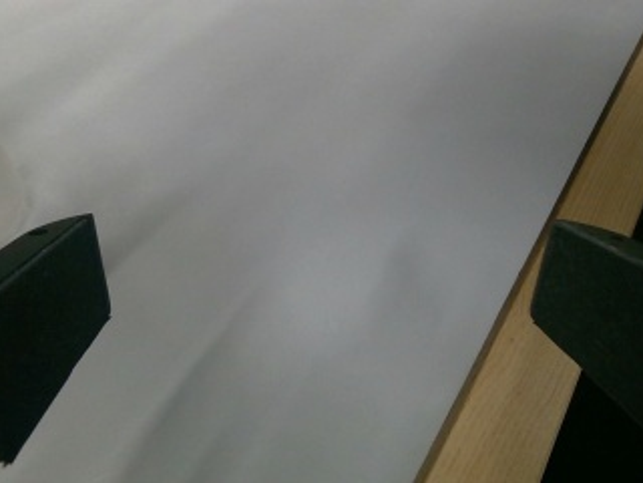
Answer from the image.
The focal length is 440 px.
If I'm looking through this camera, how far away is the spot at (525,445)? 12.9 cm
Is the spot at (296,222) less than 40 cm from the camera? Yes
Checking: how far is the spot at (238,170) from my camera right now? 17.4 cm
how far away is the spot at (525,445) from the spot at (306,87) 16.5 cm
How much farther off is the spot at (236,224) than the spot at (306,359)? 2.5 cm
